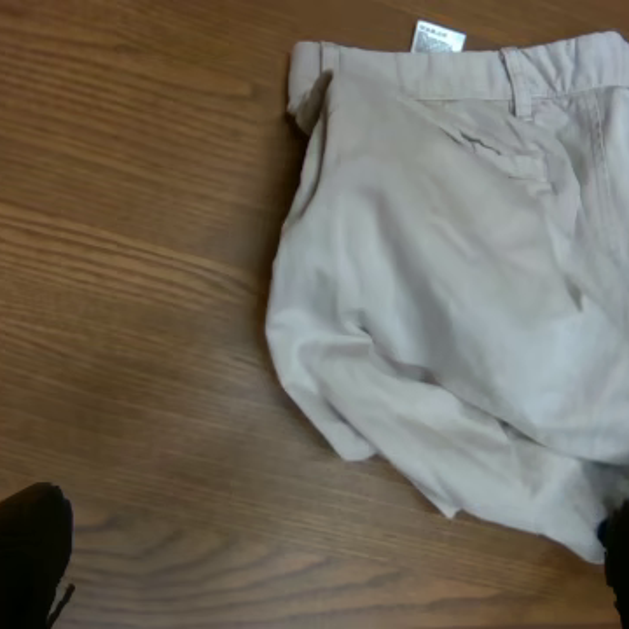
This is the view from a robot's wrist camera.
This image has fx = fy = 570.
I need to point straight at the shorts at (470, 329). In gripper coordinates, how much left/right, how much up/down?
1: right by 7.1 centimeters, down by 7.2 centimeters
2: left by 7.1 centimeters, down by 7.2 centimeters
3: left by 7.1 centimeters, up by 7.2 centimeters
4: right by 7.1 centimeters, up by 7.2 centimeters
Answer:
1
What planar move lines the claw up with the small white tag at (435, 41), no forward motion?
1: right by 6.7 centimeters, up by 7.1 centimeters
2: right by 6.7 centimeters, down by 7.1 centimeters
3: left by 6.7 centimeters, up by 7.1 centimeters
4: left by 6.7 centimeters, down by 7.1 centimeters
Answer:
1
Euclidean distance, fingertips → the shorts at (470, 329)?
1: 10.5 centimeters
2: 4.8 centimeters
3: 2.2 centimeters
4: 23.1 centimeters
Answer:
4
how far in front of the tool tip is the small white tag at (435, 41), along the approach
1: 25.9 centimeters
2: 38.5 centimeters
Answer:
2
